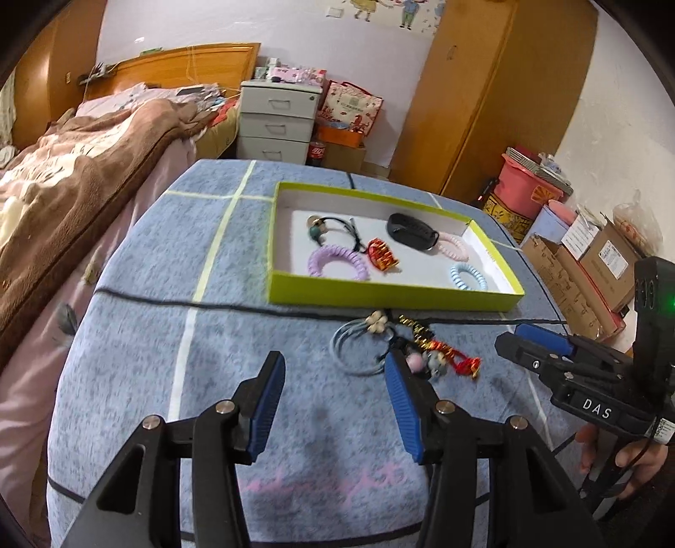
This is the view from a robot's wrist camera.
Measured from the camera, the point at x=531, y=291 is 31 centimeters away.
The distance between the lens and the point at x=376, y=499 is 11 centimeters.
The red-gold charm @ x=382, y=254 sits 25 centimeters from the camera.
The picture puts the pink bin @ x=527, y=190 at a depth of 80 centimeters.
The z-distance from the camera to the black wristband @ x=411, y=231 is 28 centimeters.
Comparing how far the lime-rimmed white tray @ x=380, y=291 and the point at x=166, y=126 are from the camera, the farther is the point at x=166, y=126.
